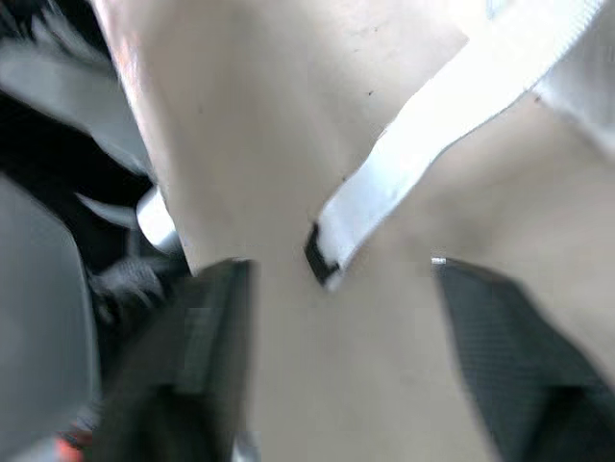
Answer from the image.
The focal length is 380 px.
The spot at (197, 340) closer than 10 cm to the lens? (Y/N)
Y
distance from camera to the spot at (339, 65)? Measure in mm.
Estimated at 194 mm.
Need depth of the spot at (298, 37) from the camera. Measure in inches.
Depth: 8.4 in.
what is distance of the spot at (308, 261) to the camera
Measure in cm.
It's 14.3 cm away.
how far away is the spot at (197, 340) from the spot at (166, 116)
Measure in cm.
Close to 21.0 cm.
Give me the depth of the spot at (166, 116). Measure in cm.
23.8 cm.
